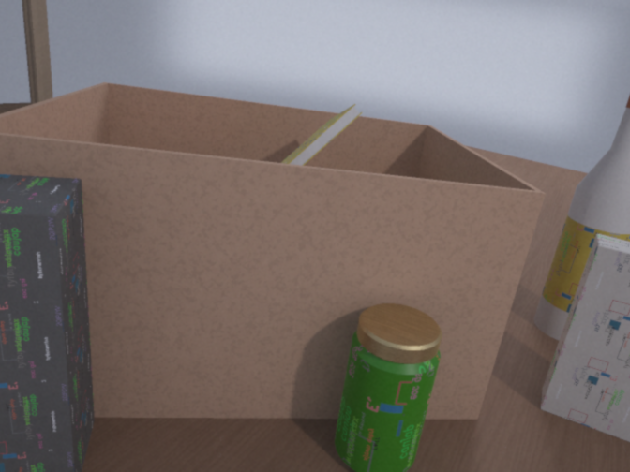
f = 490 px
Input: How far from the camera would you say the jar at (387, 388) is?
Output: 33.7 centimetres.
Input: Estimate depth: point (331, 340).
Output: 39.8 centimetres.
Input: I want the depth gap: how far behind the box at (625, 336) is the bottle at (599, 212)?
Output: 12.1 centimetres.
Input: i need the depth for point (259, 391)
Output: 41.1 centimetres.
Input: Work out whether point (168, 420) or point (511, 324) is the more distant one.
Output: Point (511, 324).
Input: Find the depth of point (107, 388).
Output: 39.7 centimetres.
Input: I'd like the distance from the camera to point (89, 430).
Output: 38.3 centimetres.
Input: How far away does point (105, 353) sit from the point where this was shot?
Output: 38.5 centimetres.
